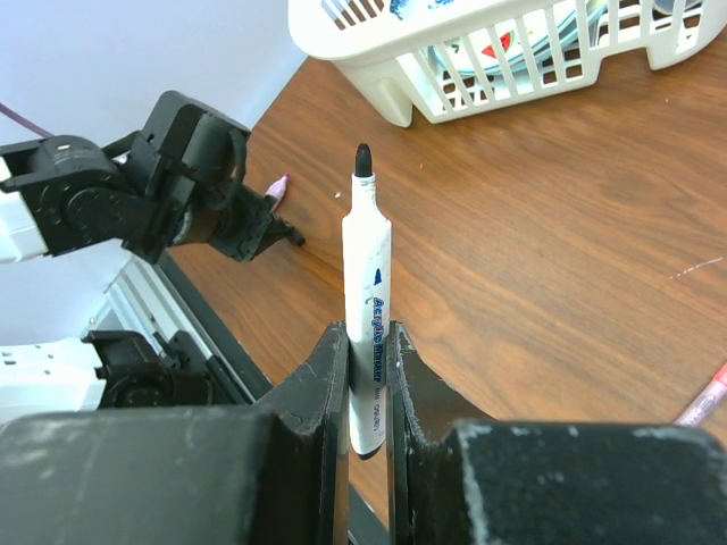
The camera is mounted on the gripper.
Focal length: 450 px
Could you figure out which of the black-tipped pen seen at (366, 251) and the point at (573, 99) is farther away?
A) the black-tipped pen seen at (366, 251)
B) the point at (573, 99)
B

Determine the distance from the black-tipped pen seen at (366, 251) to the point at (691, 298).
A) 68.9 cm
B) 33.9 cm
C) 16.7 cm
B

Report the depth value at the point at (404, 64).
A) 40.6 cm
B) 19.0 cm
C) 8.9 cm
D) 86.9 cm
A

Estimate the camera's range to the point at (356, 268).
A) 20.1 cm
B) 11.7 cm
B

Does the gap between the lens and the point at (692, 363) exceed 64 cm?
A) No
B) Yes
A

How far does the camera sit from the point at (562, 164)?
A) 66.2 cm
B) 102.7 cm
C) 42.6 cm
C

